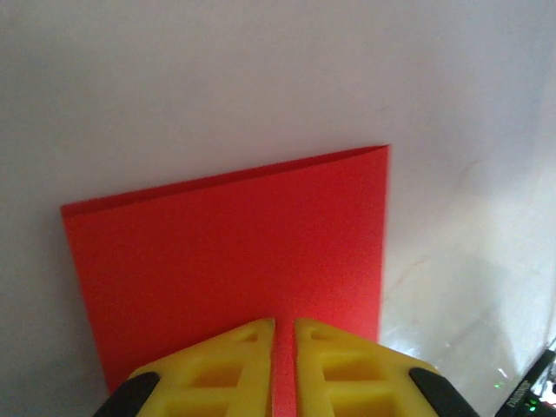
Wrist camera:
what depth is pixel 474,87 at
roughly 0.146 metres

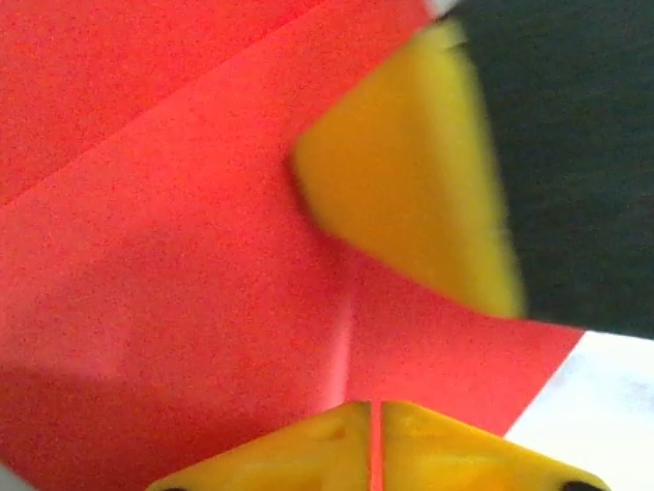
what depth is pixel 229,38 at
roughly 0.083 metres

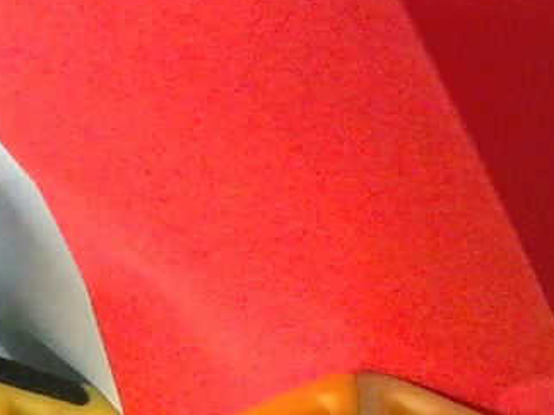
what depth is pixel 214,286 at
roughly 0.106 metres

